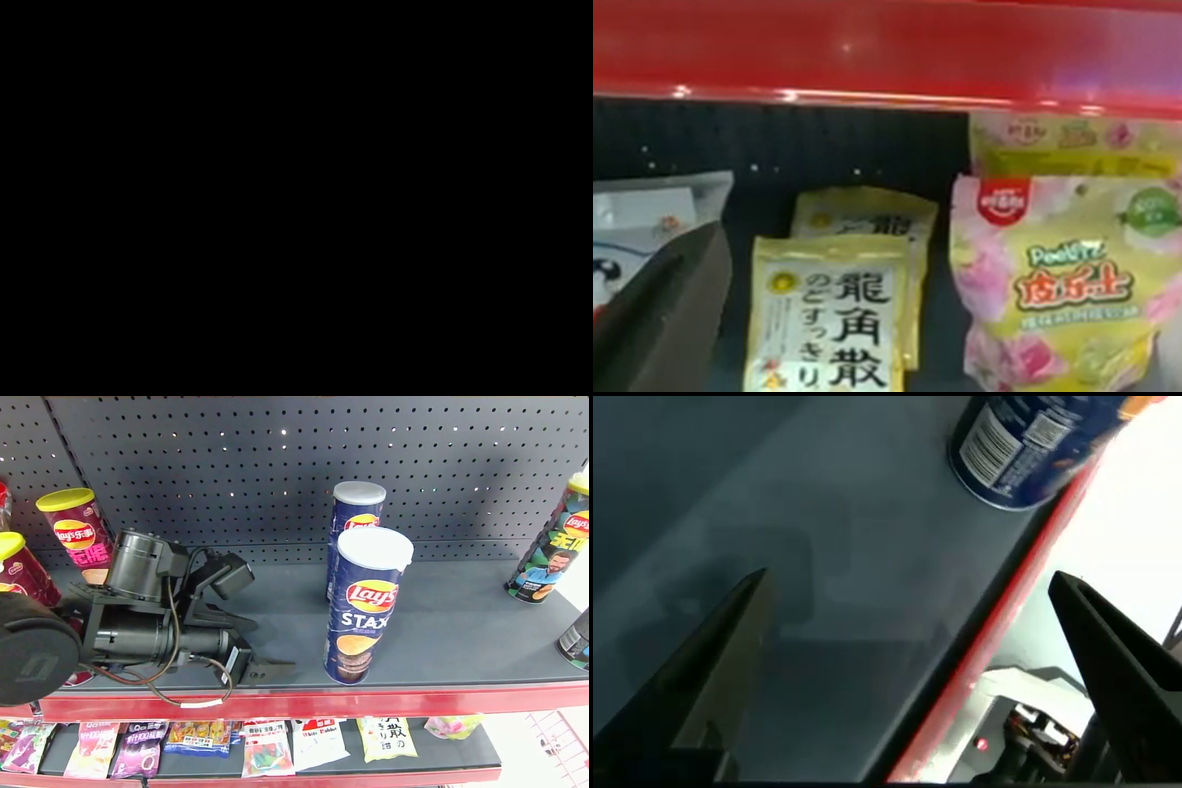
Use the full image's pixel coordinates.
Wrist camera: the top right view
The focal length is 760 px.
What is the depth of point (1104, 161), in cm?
56.0
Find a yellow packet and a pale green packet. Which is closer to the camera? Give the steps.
Yellow packet: pixel (828, 334), depth ~ 62.0 cm
Pale green packet: pixel (1073, 288), depth ~ 52.9 cm
Compare the depths: 52.9 < 62.0
Closer: pale green packet
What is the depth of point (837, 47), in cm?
24.6
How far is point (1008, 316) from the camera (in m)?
0.54
